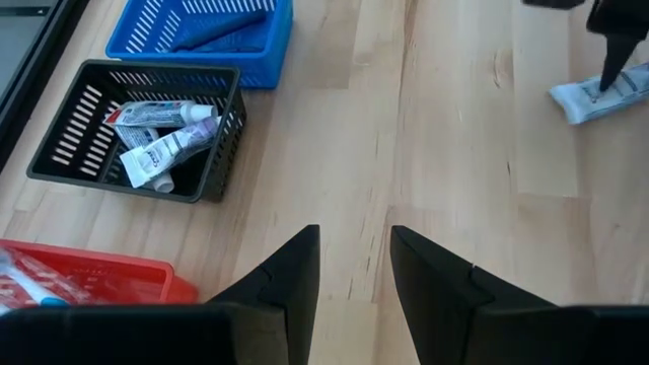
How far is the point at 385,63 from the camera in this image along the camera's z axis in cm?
29.8

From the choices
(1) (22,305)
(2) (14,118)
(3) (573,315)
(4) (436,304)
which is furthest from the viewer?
(2) (14,118)

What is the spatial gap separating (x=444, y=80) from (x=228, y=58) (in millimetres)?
180

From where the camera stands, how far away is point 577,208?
0.753ft

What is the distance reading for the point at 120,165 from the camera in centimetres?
30.1

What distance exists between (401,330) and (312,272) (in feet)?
0.533

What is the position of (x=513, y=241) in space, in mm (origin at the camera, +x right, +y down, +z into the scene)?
(131, 39, 229)

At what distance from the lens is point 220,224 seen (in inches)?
10.62

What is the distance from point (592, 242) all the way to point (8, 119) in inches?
20.74

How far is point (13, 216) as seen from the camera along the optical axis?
12.03 inches

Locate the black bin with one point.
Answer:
(137, 128)

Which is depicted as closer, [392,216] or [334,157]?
[392,216]

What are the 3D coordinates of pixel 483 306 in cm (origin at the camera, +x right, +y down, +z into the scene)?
(2.7, 2.1, 5.7)

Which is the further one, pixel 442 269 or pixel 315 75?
pixel 315 75

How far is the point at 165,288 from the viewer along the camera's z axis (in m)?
0.200

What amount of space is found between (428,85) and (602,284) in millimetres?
190

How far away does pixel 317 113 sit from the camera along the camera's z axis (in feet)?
0.957

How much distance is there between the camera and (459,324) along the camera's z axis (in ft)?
0.204
